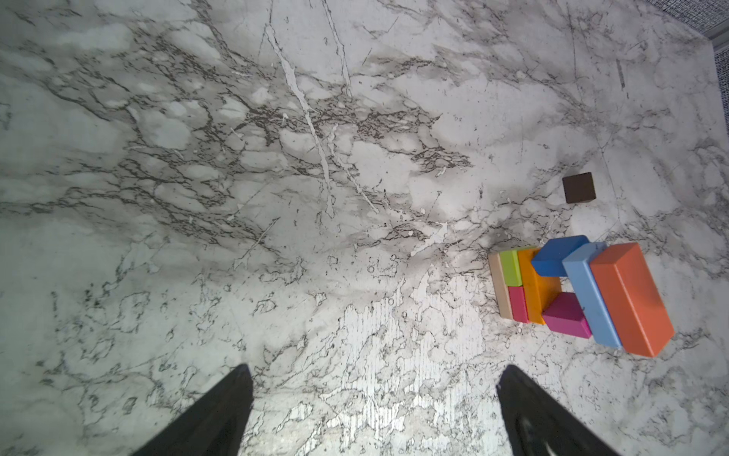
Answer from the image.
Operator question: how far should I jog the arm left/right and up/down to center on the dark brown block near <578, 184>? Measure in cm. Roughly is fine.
24 centimeters right / 0 centimeters up
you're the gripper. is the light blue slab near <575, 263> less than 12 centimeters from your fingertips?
no
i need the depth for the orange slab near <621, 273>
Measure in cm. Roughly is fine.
approx. 15 centimeters
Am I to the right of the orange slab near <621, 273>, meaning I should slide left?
no
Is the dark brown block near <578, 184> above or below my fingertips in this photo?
above
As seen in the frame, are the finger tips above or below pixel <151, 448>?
above
